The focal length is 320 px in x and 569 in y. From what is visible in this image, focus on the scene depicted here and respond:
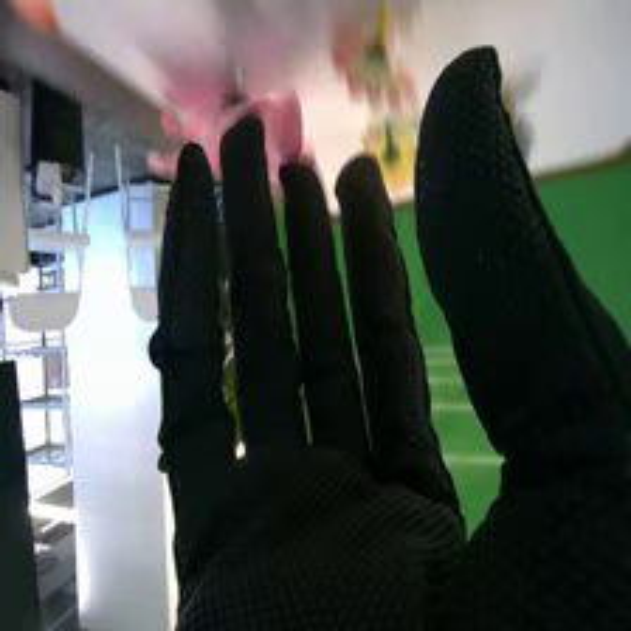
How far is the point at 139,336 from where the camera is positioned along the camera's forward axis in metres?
2.66

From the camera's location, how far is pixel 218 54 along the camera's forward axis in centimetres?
14.0

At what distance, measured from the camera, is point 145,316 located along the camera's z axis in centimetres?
258.5

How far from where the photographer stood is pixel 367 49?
0.14 metres

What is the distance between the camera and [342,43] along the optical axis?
0.14 m

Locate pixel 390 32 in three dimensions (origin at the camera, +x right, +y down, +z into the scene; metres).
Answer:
(0.031, -0.069, 0.139)

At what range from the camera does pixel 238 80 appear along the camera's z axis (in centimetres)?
15.6

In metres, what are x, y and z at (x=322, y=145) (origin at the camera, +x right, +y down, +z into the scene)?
(0.003, -0.068, 0.228)

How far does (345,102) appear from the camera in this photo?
0.597 ft

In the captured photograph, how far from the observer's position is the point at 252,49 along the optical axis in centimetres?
14.0

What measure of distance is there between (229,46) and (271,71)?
0.078 ft

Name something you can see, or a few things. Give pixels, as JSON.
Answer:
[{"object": "pink flower", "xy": [280, 116]}]
